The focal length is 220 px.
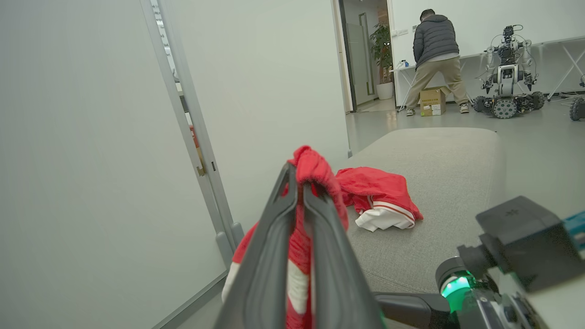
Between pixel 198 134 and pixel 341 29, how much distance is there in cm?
377.7

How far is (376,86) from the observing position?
179.96 inches

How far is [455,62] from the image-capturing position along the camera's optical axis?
2424mm

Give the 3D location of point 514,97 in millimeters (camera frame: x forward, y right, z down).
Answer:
(2093, 2170, -595)

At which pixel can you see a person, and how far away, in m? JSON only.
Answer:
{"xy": [433, 59], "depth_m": 2.465}

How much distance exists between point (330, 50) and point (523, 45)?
2.324 metres

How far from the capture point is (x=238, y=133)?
873 millimetres

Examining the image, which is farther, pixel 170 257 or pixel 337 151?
pixel 337 151

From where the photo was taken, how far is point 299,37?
1.098 m

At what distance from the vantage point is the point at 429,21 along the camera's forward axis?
2428 mm

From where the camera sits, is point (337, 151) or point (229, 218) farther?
point (337, 151)

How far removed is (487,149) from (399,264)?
693mm

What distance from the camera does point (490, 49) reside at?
2.371 m

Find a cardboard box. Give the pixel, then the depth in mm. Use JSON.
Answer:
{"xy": [431, 102], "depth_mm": 2758}

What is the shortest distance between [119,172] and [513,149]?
2198mm

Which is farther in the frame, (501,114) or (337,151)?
(501,114)

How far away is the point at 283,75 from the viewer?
1030 millimetres

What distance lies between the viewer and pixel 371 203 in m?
0.509

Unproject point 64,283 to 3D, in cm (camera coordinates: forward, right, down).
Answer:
(51.4, -56.2, 30.8)
